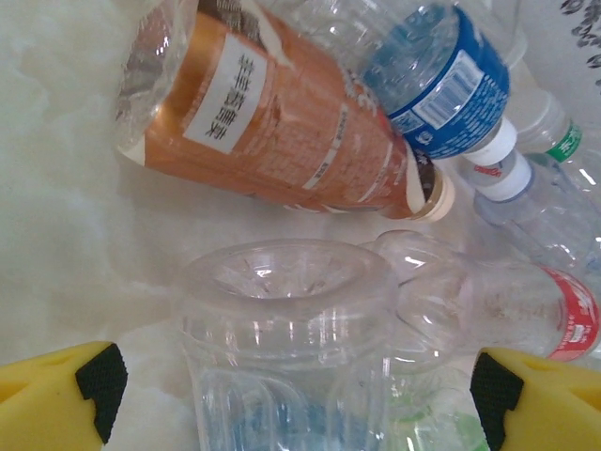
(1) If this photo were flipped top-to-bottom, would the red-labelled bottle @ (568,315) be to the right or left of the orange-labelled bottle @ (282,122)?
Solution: Right.
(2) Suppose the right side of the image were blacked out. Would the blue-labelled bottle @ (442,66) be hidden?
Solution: Yes.
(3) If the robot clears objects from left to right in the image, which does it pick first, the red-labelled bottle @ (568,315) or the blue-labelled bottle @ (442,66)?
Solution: The blue-labelled bottle.
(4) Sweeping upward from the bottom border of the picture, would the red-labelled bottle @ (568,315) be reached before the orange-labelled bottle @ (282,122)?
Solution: Yes.
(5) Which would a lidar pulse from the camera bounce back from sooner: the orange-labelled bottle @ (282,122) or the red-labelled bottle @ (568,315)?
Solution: The orange-labelled bottle.
